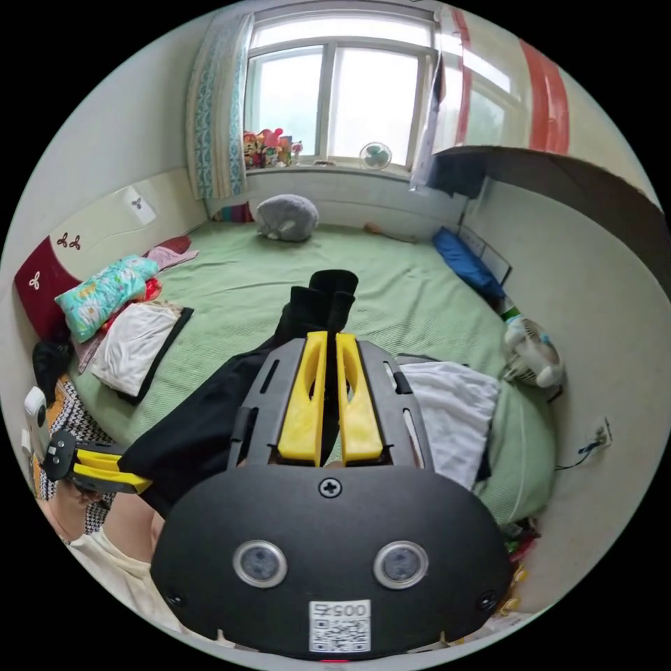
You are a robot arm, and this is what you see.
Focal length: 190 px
How far off is the spot at 470,231 from whoever took this picture?
108.9 cm.
Depth-wise, which is further back, the spot at 234,226 or the spot at 483,356?
The spot at 234,226.
Is it the spot at 415,237 or the spot at 479,421 that's farther from the camera?
The spot at 415,237.
depth check: the spot at 200,216 vs the spot at 475,364, which is farther
The spot at 200,216.
Compute the norm of the vector from the spot at 470,231 to the spot at 479,421.
139.2 cm.
